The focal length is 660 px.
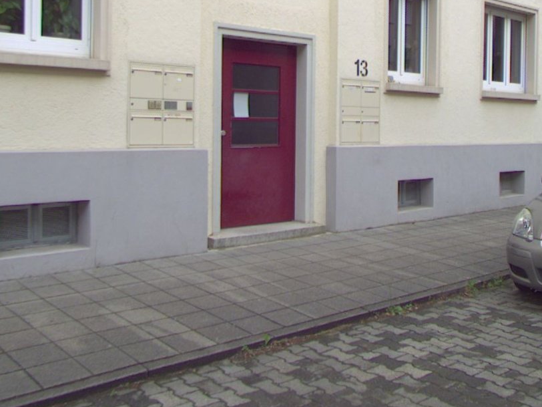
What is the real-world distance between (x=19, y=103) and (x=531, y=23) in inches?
359

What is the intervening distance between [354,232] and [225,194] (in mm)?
1720

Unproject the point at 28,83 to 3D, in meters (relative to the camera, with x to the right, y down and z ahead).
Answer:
(-2.11, -1.00, 5.67)

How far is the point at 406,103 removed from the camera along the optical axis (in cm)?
908

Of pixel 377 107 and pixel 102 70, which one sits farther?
pixel 377 107

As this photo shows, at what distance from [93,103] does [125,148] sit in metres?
0.50

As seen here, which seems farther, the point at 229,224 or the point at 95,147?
the point at 229,224

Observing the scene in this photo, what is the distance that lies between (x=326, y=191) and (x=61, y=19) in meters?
3.79

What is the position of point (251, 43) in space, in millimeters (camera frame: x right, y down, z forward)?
(-227, -1794, 7616)

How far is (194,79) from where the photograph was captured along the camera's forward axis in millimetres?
6787

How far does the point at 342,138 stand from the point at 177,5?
2776 mm

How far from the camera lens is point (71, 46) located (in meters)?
6.09

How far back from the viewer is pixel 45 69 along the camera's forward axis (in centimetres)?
574

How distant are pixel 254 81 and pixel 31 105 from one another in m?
4.08

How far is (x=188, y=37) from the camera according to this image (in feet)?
22.0

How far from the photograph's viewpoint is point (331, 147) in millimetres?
8227

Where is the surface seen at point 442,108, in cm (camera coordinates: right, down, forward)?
(252, -134, 966)

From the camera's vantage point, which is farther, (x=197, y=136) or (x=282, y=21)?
(x=282, y=21)

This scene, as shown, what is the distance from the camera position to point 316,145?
818 cm

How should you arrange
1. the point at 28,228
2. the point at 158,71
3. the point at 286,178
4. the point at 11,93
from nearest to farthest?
1. the point at 11,93
2. the point at 28,228
3. the point at 158,71
4. the point at 286,178

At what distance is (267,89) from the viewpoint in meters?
9.04

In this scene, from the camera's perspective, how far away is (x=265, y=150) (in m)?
7.89

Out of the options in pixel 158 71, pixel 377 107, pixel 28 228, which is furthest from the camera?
pixel 377 107
